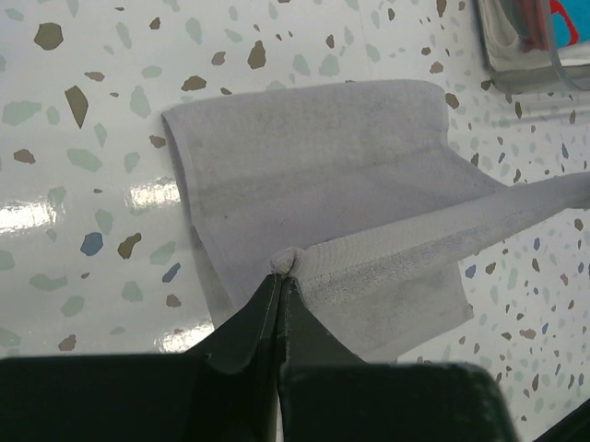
Prompt: depth from camera for the surface at x=119, y=101
[millimeters] Use a full sentence.
Response: The surface at x=119, y=101 has a depth from the camera of 243 millimeters.

Prompt: depth from camera for the surface at x=434, y=78
[millimeters] Use a full sentence.
Response: The surface at x=434, y=78 has a depth from the camera of 372 millimeters.

Prompt: depth from camera for the surface at x=569, y=343
[millimeters] Use a full sentence.
Response: The surface at x=569, y=343 has a depth from the camera of 457 millimeters.

Prompt: depth from camera for the surface at x=557, y=254
[millimeters] Use a full sentence.
Response: The surface at x=557, y=254 has a depth from the camera of 454 millimeters.

Prompt: depth from camera for the surface at x=498, y=154
[millimeters] Use a full sentence.
Response: The surface at x=498, y=154 has a depth from the camera of 412 millimeters.

